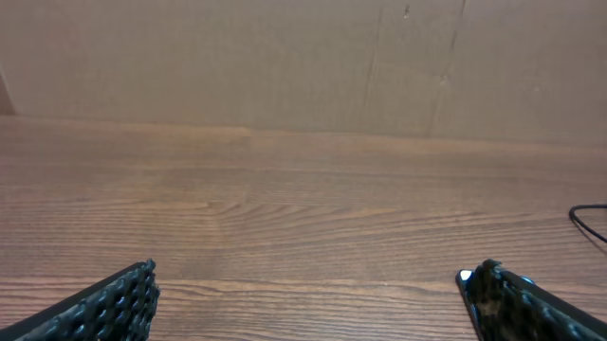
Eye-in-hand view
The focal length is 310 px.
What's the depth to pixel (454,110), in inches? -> About 24 in from the camera.
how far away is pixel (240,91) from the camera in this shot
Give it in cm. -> Looks like 58 cm.
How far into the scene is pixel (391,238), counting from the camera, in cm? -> 36 cm, roughly.
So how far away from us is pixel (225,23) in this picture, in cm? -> Roughly 53 cm from the viewpoint.
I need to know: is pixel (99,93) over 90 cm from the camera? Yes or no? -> No
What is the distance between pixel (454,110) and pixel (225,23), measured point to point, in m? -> Around 0.47 m.
